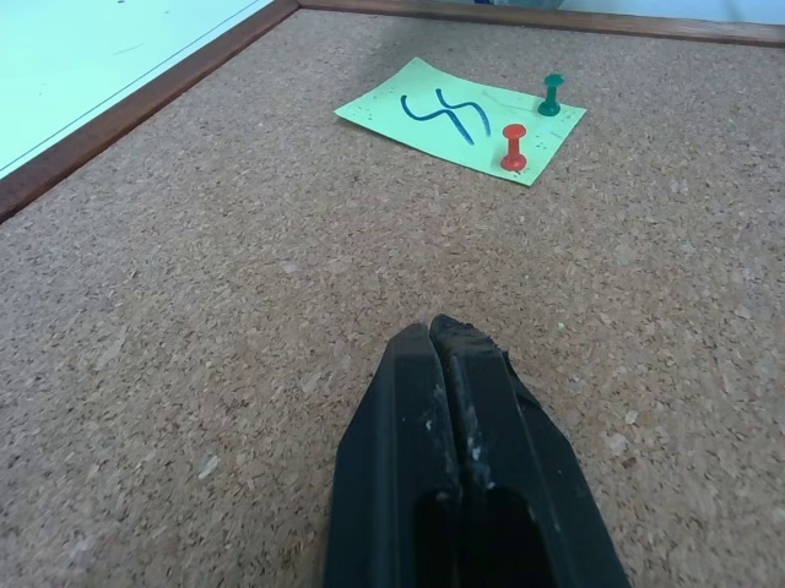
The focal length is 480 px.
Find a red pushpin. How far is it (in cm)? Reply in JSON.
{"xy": [515, 148], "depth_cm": 14.5}
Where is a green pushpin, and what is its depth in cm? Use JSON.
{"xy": [551, 93], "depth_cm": 16.6}
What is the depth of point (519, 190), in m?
0.142
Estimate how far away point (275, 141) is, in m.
0.168
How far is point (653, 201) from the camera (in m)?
0.135
